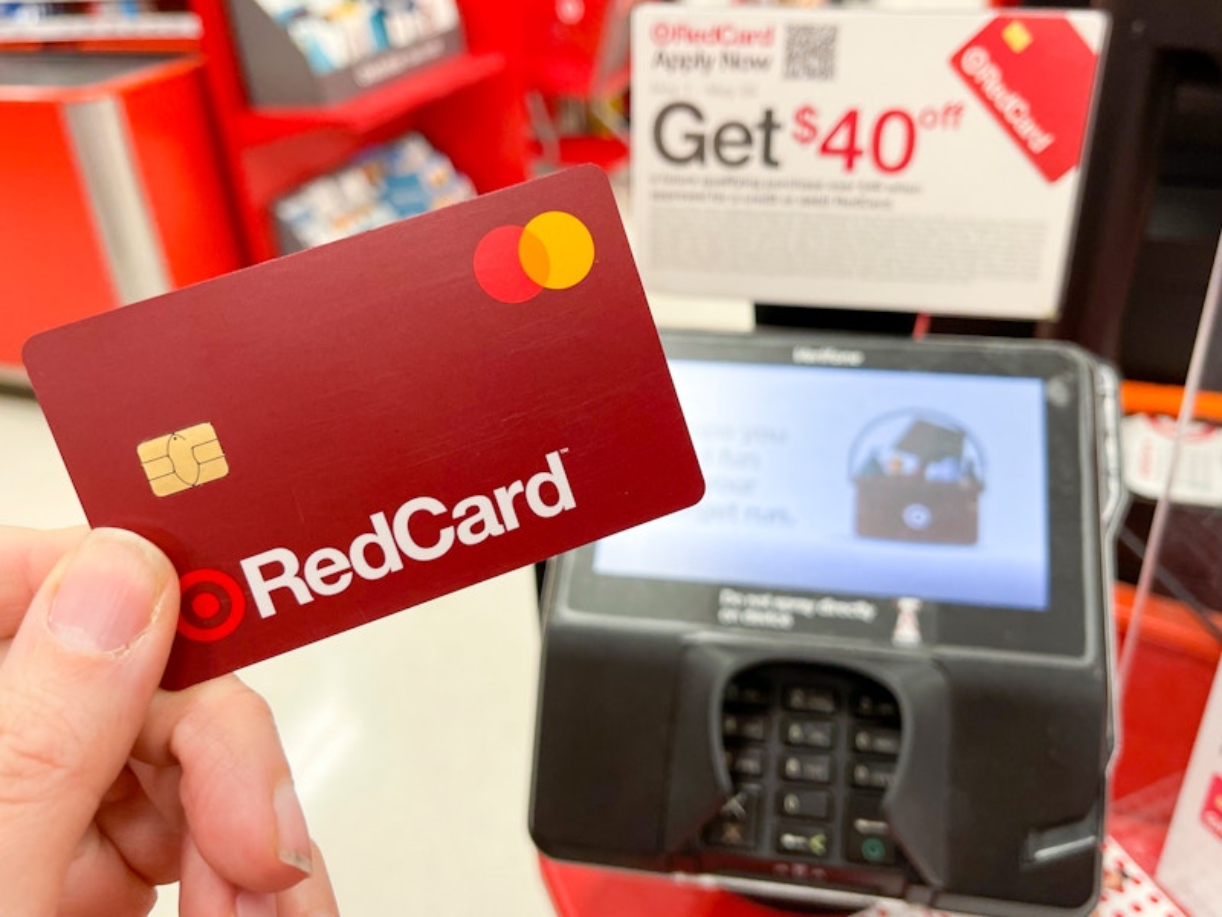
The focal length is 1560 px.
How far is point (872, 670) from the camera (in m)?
0.262
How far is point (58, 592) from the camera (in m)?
0.220
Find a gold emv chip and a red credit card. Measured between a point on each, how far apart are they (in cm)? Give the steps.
Gold emv chip: pixel (182, 459), depth ≈ 22.4 cm
Red credit card: pixel (373, 419), depth ≈ 22.4 cm
Gap across the image ≈ 2.8 cm
Depth gap = 22.4 - 22.4 = 0.0 cm
Total distance = √(gap across the image² + depth gap²) = √(2.8² + 0.0²) = 2.8 cm
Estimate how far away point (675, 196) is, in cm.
28.5
